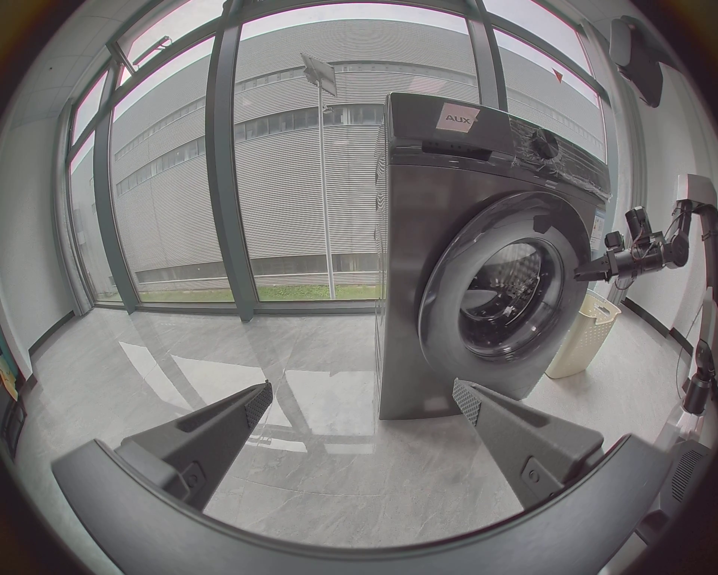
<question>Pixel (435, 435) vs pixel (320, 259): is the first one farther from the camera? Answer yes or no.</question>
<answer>no</answer>
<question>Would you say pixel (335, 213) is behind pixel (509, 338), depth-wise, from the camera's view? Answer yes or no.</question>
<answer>yes</answer>
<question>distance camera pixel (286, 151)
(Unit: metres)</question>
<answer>0.856</answer>
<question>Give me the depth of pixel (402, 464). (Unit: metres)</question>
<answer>0.436</answer>
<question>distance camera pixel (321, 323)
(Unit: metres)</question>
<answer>1.101</answer>
